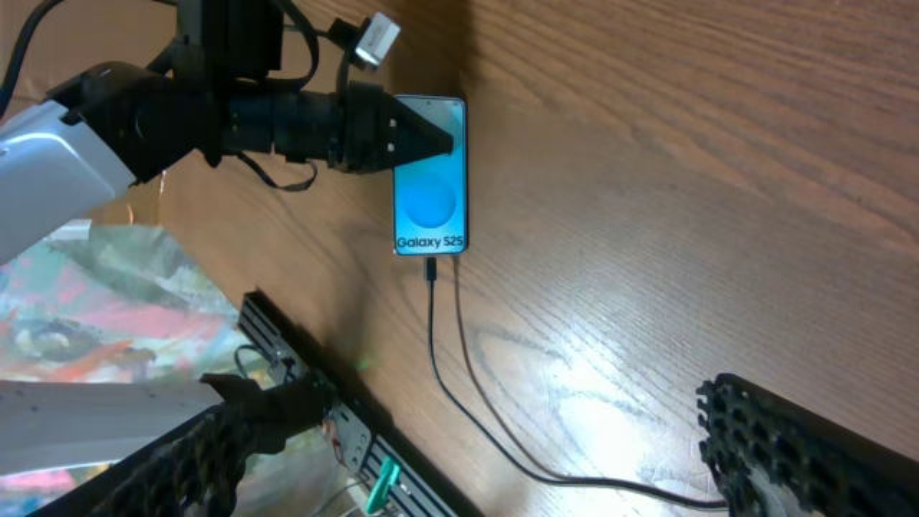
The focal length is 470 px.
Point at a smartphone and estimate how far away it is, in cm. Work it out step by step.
Position in the image: (428, 180)
Opposite edges: (394, 175), (465, 175)
Size in the image = 465 - 394 = 71 px
Physical size ≈ 6.6 cm
Depth = focal length × physical size / size in the image = 470 × 6.6 / 71 = 43.7 cm
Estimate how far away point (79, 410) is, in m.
0.35
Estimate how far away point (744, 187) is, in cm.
31.1
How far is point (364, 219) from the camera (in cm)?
53.8
